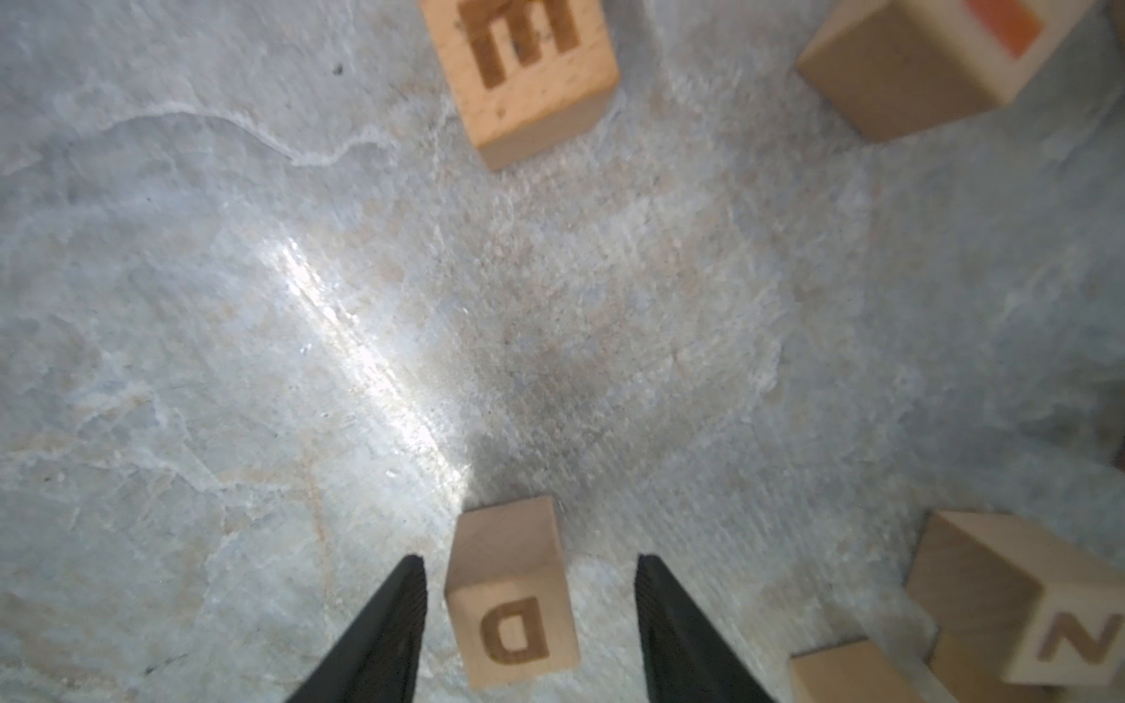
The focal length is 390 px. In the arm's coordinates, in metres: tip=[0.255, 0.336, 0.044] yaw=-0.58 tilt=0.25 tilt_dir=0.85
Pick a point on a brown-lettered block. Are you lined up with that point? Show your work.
Brown-lettered block: at (505, 579)
Where the gripper would land: (540, 575)
Gap right in the image: about -0.008 m
Gap up in the image: about 0.003 m
Image right, in the arm's axes = (cos(yaw), sin(yaw)) = (cos(-0.58), sin(-0.58)) = (0.836, -0.548)
Image up, in the arm's axes = (-sin(yaw), cos(yaw)) = (0.548, 0.836)
Move = gap right * image right + gap up * image up = -0.008 * (0.836, -0.548) + 0.003 * (0.548, 0.836) = (-0.005, 0.007) m
New position = tip + move = (0.255, 0.336) + (-0.005, 0.007) = (0.250, 0.343) m
Distance to move = sqrt((-0.005)^2 + 0.007^2) = 0.009 m
Lined up (within 0.02 m)? 0.009 < 0.02, so yes
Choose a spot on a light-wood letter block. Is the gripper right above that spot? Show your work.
Light-wood letter block: at (841, 675)
Where the gripper would land: (540, 575)
Gap right in the image: about 0.101 m
Gap up in the image: about -0.056 m
Image right, in the arm's axes = (cos(yaw), sin(yaw)) = (cos(-0.58), sin(-0.58)) = (0.836, -0.548)
Image up, in the arm's axes = (-sin(yaw), cos(yaw)) = (0.548, 0.836)
Move = gap right * image right + gap up * image up = 0.101 * (0.836, -0.548) + (-0.056) * (0.548, 0.836) = (0.054, -0.102) m
New position = tip + move = (0.255, 0.336) + (0.054, -0.102) = (0.309, 0.234) m
Distance to move = sqrt(0.054^2 + (-0.102)^2) = 0.115 m
Lined up (within 0.02 m)? 0.115 >= 0.02, so no
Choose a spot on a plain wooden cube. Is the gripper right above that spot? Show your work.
Plain wooden cube: at (912, 64)
Where the gripper would land: (540, 575)
Gap right in the image: about 0.072 m
Gap up in the image: about 0.105 m
Image right, in the arm's axes = (cos(yaw), sin(yaw)) = (cos(-0.58), sin(-0.58)) = (0.836, -0.548)
Image up, in the arm's axes = (-sin(yaw), cos(yaw)) = (0.548, 0.836)
Move = gap right * image right + gap up * image up = 0.072 * (0.836, -0.548) + 0.105 * (0.548, 0.836) = (0.118, 0.048) m
New position = tip + move = (0.255, 0.336) + (0.118, 0.048) = (0.373, 0.384) m
Distance to move = sqrt(0.118^2 + 0.048^2) = 0.127 m
Lined up (within 0.02 m)? 0.127 >= 0.02, so no
